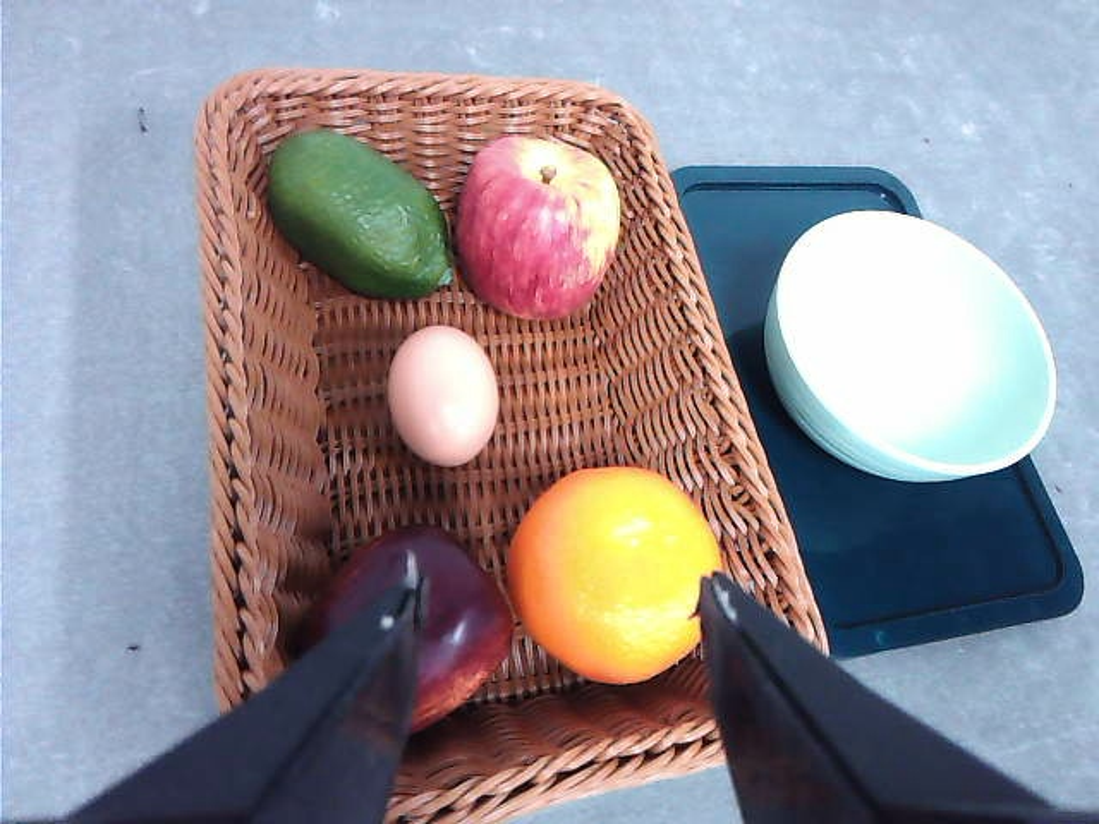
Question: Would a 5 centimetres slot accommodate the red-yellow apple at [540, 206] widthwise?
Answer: nope

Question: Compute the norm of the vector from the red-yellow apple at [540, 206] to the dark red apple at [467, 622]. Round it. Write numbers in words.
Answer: sixteen centimetres

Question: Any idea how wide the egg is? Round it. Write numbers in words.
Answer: four centimetres

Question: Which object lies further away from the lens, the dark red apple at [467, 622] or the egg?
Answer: the egg

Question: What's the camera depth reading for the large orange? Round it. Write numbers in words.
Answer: twenty-six centimetres

